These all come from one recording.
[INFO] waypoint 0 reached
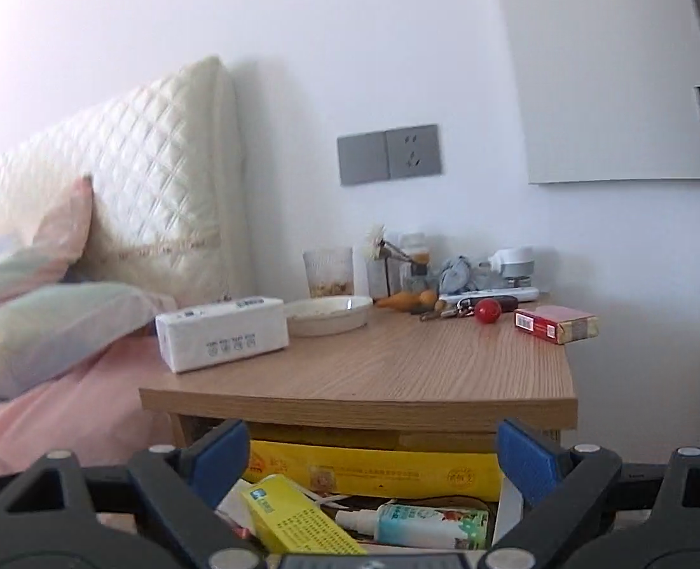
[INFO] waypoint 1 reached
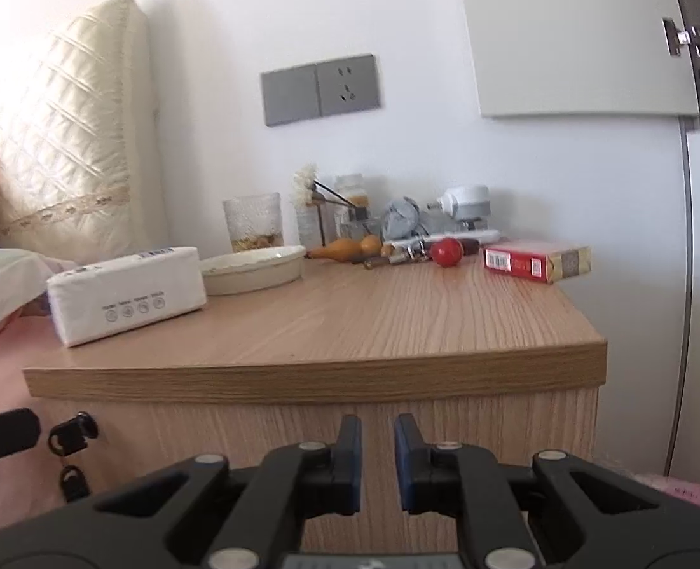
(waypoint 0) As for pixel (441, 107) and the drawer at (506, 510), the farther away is pixel (441, 107).
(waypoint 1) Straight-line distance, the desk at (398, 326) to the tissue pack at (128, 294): 225 millimeters.
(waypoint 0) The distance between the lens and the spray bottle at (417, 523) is 333 millimeters.
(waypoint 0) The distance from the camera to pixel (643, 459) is 688 millimeters.
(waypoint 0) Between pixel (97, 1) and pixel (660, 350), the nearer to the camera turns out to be pixel (660, 350).
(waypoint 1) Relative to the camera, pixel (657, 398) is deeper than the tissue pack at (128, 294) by 297 millimeters.
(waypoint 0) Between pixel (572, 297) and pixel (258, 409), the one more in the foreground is pixel (258, 409).
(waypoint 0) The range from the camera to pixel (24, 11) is 1009 millimeters.
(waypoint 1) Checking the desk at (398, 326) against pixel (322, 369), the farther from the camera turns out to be the desk at (398, 326).
